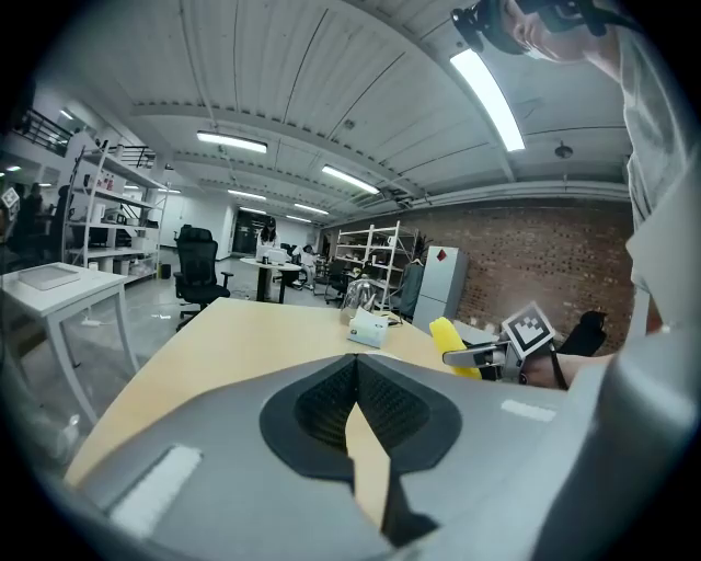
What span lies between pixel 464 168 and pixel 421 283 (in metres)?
2.12

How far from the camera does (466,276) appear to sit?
2560 mm

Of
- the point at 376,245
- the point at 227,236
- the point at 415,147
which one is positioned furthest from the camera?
the point at 227,236

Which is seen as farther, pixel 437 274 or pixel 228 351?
pixel 437 274

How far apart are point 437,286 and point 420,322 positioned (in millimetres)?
689

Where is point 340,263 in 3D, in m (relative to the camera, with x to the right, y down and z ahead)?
(-0.311, -0.286, 3.976)

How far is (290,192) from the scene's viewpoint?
15.286ft

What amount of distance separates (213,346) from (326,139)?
2981 mm

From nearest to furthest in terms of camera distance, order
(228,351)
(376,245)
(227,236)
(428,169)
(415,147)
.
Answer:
(228,351)
(415,147)
(428,169)
(376,245)
(227,236)

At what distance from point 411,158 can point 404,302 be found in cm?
254.1

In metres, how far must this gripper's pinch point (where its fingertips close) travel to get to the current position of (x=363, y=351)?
0.47

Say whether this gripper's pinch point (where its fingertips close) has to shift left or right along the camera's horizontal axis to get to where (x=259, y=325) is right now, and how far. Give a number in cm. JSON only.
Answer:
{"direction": "left", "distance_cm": 35.4}

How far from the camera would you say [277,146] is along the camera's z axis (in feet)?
8.08

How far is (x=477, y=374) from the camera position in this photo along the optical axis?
24.2 centimetres

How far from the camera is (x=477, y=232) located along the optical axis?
2.43 m

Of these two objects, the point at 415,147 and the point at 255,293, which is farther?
the point at 255,293

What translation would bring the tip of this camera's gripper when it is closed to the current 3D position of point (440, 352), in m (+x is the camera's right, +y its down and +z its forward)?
(0.167, 0.100, 0.178)

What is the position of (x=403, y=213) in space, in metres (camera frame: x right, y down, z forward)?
(1.305, -1.603, 4.004)

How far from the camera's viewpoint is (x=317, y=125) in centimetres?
188.3

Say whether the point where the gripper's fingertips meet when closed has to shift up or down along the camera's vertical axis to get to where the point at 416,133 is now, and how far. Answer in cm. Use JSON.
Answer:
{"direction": "up", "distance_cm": 195.9}

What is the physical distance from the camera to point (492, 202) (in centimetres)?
218.5

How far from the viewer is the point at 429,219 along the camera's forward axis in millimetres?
3316

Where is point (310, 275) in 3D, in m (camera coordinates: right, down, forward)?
(-1.161, 0.008, 4.432)

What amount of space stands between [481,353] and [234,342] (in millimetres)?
600

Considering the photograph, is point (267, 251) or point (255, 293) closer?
point (267, 251)

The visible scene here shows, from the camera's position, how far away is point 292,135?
193.1cm

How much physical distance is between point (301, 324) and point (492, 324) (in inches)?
112.36
